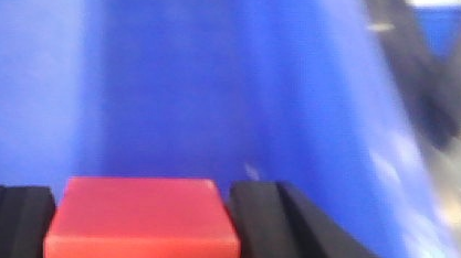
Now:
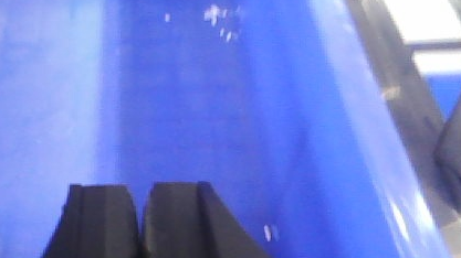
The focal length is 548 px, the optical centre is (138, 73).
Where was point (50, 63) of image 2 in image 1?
[31, 0]
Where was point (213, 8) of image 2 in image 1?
out of view
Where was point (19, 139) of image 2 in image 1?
[0, 80]
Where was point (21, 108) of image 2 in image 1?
[2, 48]
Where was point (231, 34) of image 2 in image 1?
out of view
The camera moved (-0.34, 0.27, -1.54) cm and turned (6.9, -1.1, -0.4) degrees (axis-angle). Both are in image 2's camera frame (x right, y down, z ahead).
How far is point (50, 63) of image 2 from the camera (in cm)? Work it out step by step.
In image 1: (31, 0)
Lens distortion: small
Without the rotation = (31, 0) rotated by (-6.9, 1.1, 0.4) degrees = (43, 66)
Parallax in x = 43 - 50 = -7 px, too small to triangulate
Depth by eye ~ 50.2 cm
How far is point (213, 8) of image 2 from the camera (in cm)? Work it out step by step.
In image 1: out of view, so can't triangulate
Depth by eye ~ 54.7 cm
